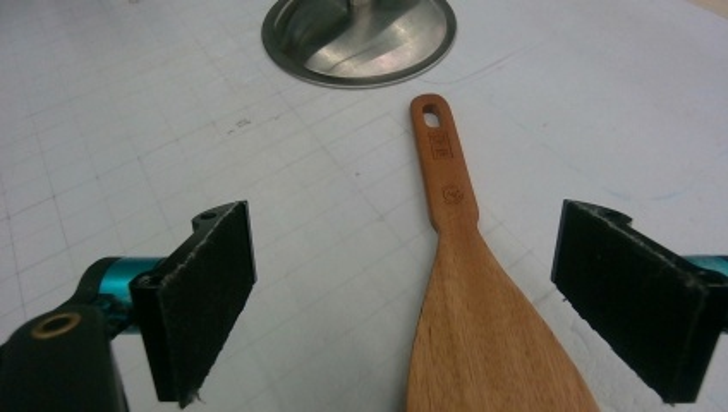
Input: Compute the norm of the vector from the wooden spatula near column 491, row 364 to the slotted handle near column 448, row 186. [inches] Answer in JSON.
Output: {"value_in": 3}
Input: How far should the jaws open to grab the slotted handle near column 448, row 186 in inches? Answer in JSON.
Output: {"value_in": 1}
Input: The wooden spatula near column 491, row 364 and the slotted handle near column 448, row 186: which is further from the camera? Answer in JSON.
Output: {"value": "slotted handle"}
